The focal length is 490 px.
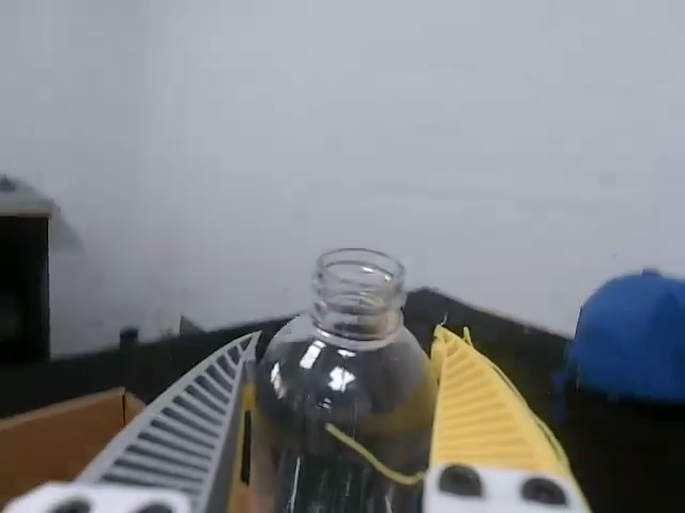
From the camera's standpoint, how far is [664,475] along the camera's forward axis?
0.402 m

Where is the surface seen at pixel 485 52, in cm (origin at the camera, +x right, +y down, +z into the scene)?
(24.3, -31.0, 76.5)

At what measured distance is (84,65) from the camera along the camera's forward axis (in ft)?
4.897

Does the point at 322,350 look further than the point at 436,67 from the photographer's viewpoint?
No

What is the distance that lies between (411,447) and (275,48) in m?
1.123

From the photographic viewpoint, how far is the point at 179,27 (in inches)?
54.28

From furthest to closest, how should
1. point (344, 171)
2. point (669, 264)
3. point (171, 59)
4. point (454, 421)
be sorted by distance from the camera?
point (171, 59), point (344, 171), point (669, 264), point (454, 421)

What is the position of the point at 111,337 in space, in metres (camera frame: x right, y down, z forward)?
(-0.743, 0.296, 1.660)

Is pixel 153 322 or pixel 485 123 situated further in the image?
pixel 153 322

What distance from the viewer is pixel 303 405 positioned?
10.9 cm

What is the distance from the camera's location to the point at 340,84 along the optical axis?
0.968 metres

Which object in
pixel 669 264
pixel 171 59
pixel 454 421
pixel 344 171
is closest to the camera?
pixel 454 421

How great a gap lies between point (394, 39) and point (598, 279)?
53.6 cm

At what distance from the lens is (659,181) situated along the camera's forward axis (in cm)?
61.3

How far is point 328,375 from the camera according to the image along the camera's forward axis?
0.356ft

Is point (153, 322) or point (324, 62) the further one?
point (153, 322)

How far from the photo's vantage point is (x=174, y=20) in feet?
4.563

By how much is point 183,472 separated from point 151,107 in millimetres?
1573

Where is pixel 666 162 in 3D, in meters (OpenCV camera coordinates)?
(0.420, -0.109, 0.608)

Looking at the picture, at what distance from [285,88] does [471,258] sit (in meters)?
0.579

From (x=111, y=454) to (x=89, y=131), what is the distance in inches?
65.46

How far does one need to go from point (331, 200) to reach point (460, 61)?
0.354 metres

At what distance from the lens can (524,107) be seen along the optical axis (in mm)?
723
